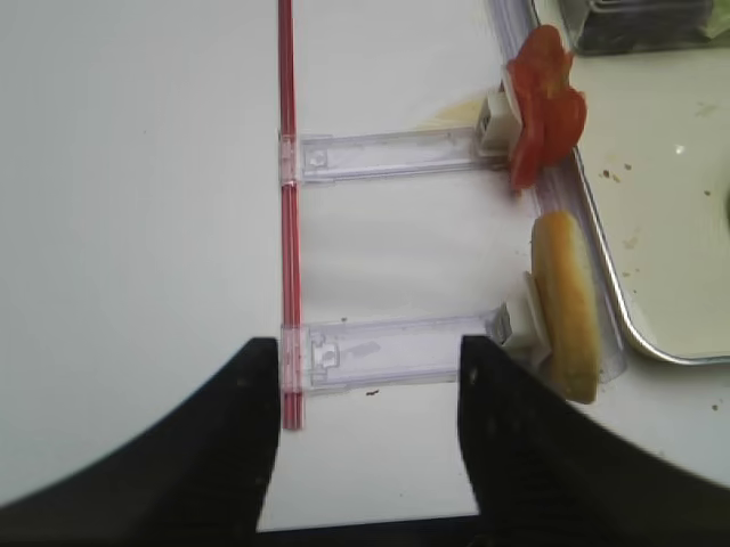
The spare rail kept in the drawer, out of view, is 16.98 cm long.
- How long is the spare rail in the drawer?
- 16.98 cm
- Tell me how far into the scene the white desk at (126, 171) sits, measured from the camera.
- Roughly 38.3cm
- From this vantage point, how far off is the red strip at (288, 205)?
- Roughly 36.8cm
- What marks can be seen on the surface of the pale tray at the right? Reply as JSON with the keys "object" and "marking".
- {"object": "pale tray", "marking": "small scattered brownish specks"}
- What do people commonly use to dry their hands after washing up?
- A towel
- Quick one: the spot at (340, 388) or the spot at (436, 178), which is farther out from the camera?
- The spot at (436, 178)
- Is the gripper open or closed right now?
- The gripper is open, with a gap between its two dark fingers.
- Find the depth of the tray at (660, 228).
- Roughly 35.3cm
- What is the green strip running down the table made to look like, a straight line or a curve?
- A straight line, but it's red, not green.
